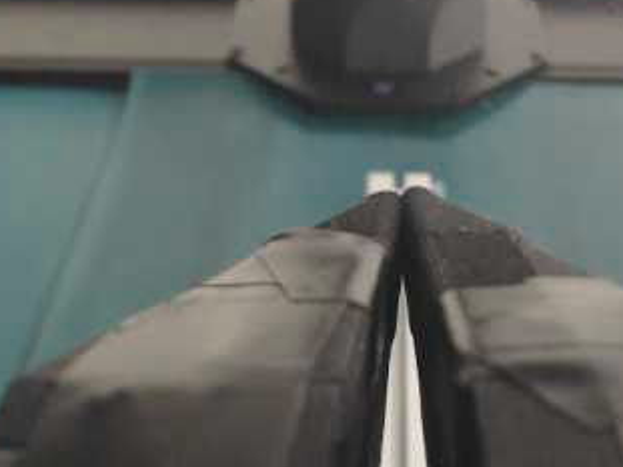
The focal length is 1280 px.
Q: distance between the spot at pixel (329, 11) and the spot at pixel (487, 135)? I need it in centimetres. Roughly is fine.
Roughly 12 centimetres.
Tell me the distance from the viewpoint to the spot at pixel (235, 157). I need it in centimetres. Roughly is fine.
Roughly 68 centimetres.
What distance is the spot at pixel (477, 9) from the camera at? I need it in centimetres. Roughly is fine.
Roughly 76 centimetres.
